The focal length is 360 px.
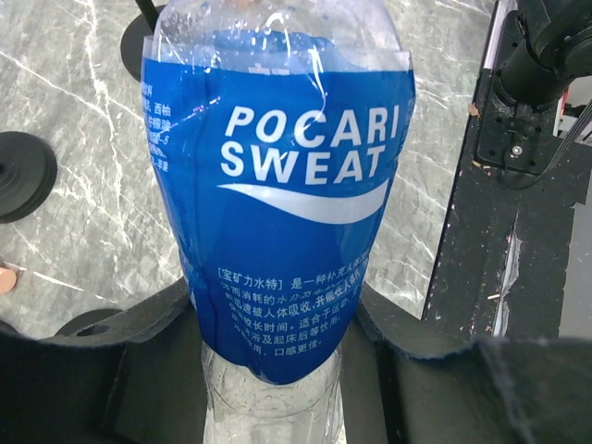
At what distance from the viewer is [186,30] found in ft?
0.21

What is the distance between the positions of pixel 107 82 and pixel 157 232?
0.21 metres

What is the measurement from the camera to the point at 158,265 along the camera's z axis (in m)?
0.37

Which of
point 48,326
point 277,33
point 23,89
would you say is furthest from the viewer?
point 23,89

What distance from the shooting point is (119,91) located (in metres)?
0.44

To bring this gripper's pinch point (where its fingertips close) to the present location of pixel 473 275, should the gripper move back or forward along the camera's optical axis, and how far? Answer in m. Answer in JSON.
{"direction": "forward", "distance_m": 0.197}

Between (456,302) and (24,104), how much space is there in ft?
1.79

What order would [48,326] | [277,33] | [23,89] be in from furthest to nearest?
[23,89]
[48,326]
[277,33]

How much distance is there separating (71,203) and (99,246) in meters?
0.06

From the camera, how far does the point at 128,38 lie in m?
0.44

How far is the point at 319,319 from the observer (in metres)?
0.08

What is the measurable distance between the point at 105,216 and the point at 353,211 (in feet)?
1.28

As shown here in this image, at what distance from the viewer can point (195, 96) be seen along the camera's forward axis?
0.06 metres

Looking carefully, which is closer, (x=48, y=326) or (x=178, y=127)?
(x=178, y=127)

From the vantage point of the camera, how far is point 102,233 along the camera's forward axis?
388 mm

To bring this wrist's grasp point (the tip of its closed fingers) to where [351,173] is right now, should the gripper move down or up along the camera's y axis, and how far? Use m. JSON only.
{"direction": "up", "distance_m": 0.027}

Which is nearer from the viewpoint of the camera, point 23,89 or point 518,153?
point 518,153

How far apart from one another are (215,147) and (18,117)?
1.672 ft

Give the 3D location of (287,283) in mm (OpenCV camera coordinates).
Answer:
(-1, 12, 72)

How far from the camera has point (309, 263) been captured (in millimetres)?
71

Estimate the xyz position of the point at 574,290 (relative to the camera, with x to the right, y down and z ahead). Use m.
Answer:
(0.261, 0.062, 0.333)

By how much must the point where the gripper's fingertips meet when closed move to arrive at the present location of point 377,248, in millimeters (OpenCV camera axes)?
(89, 6, 212)

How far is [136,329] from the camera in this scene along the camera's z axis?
0.07m

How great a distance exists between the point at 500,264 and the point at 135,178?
391 mm

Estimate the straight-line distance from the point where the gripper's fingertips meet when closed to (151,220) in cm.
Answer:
28.1

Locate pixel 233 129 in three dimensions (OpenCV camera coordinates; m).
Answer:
(-0.010, -0.016, 0.061)
